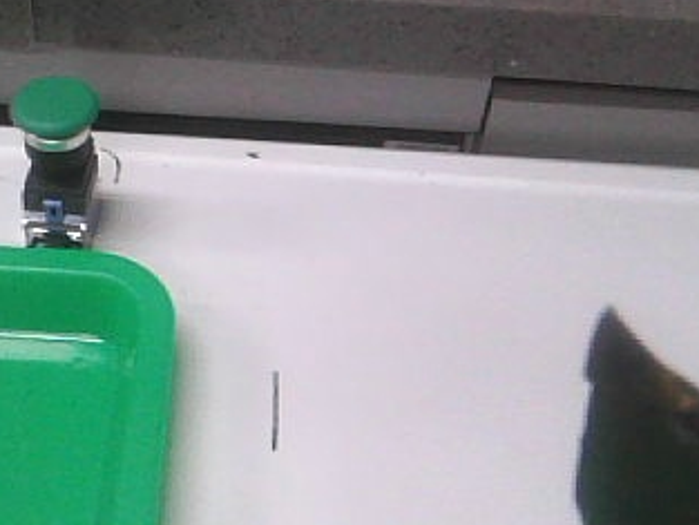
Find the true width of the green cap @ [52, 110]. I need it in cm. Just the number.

3.7

